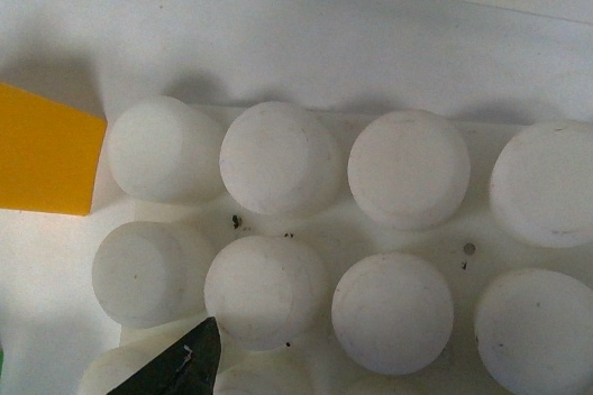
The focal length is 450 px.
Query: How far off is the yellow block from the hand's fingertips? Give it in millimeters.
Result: About 106mm
